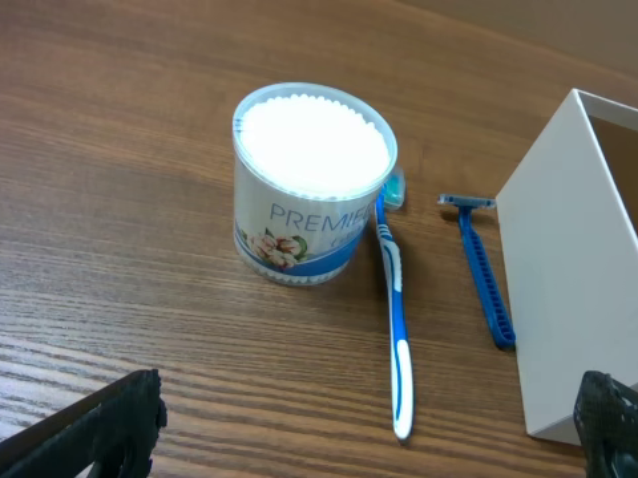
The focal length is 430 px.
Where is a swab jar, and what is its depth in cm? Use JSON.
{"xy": [313, 138], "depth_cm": 20.9}
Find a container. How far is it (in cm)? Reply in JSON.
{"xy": [298, 227], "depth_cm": 20.6}
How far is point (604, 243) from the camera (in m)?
0.204
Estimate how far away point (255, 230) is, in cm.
21.8
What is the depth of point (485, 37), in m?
0.542
